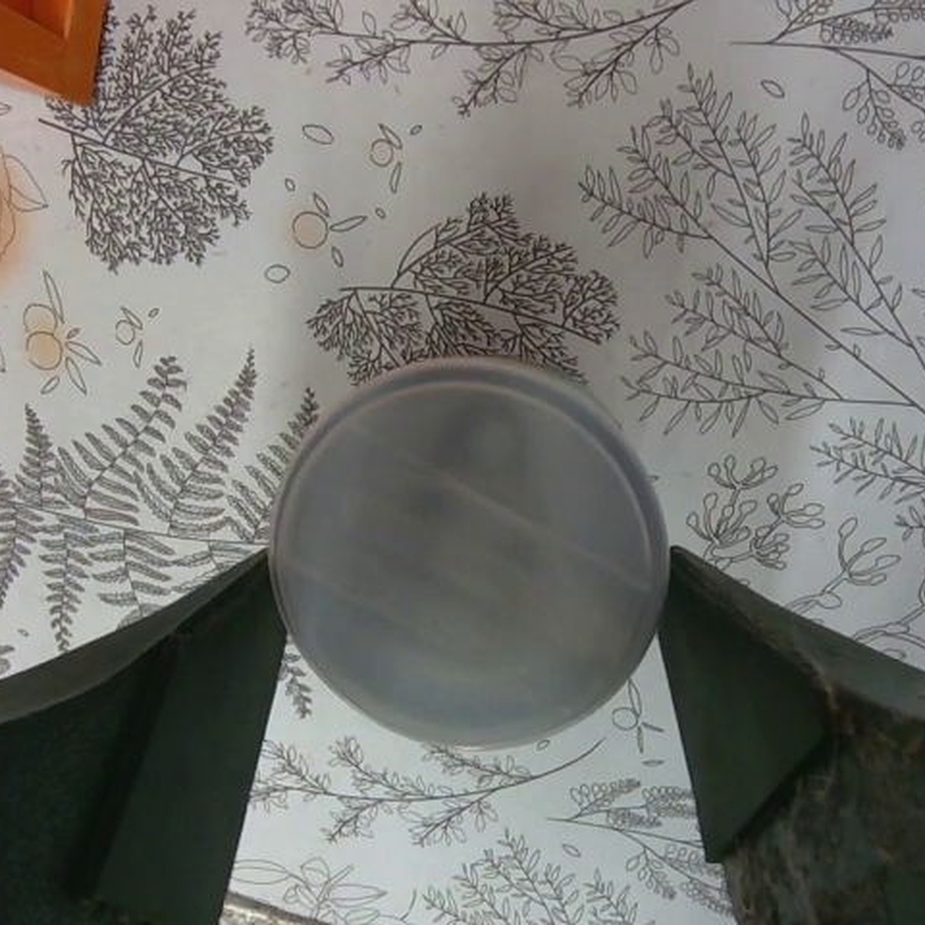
Let's figure out how wide the round translucent lid is.
A: 1 inch
B: 3 inches
B
If I'm looking through this camera, how far away is the round translucent lid?
A: 3 inches
B: 5 inches
B
